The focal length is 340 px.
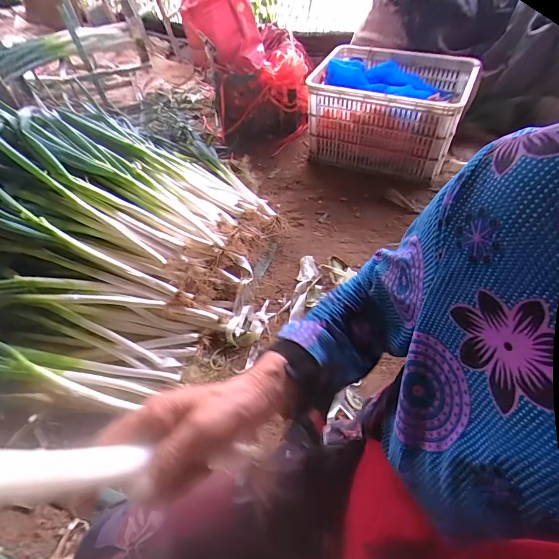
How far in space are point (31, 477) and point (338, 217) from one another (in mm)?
1115

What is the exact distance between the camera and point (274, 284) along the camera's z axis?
106.6 cm

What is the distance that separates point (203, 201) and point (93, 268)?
1.246 feet

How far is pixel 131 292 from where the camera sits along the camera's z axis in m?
0.932

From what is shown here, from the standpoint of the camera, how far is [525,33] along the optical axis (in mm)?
1056

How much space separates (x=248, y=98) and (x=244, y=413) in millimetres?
1267

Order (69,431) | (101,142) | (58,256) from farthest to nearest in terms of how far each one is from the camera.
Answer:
(101,142), (58,256), (69,431)

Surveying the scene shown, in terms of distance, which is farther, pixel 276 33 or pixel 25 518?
pixel 276 33

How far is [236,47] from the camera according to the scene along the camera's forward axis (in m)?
1.202

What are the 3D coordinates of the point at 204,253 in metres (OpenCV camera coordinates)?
(-0.216, -0.076, 0.979)

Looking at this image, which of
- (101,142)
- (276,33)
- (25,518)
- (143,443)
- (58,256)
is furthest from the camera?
(276,33)

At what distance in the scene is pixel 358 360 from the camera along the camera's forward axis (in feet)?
1.219

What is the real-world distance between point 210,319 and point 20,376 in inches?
18.74

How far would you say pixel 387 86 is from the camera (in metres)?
1.071

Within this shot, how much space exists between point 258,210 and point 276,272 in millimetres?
222

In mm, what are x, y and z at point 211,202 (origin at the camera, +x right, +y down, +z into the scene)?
(-221, -250, 1098)

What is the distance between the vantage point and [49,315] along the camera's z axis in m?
0.917

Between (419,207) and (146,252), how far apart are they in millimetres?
913

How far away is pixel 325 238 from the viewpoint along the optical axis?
115.8 cm

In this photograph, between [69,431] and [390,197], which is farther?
[390,197]

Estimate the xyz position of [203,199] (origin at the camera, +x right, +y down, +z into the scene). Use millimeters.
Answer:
(-246, -260, 1096)

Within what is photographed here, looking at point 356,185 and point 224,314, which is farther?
point 356,185

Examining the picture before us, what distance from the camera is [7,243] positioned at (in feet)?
3.064
